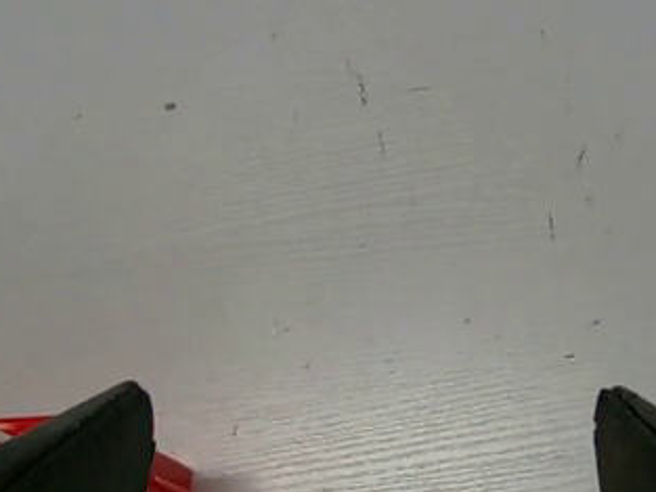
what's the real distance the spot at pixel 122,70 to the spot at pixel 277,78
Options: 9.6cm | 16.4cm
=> 9.6cm
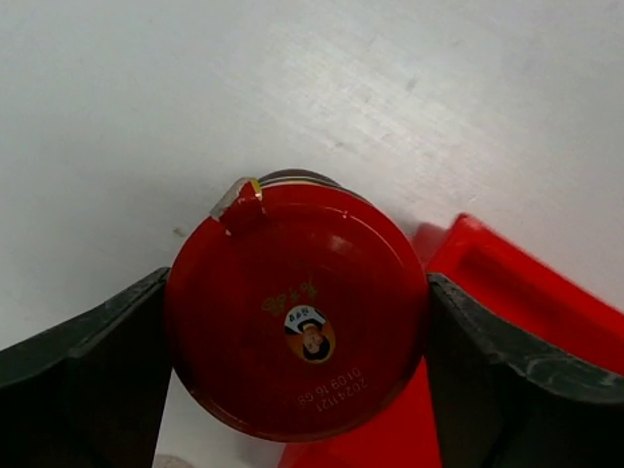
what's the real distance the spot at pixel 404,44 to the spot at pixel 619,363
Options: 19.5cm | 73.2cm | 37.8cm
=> 19.5cm
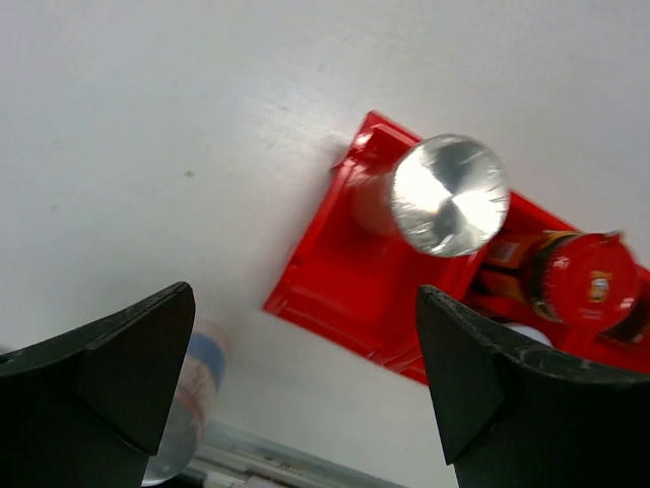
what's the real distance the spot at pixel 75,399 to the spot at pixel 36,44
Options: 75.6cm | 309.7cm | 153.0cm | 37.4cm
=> 37.4cm
